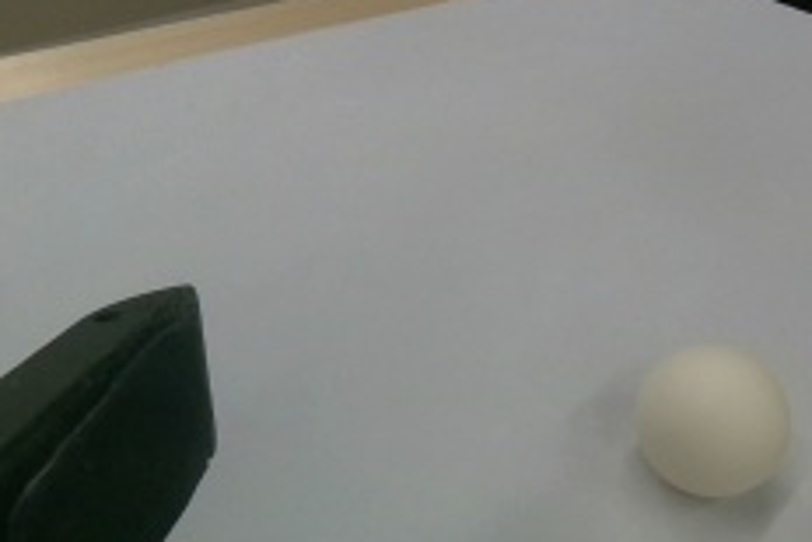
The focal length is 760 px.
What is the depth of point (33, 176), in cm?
29.2
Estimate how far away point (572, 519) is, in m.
0.194
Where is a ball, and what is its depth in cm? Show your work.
Pixel: (712, 421)
Edge pixels: (635, 421), (792, 421)
Size in pixels = 792 - 635 = 157 px
Real size ≈ 3.9 cm
Distance from the camera = focal length · real size / size in pixels = 760 · 3.9 / 157 = 18.9 cm
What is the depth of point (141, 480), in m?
0.069
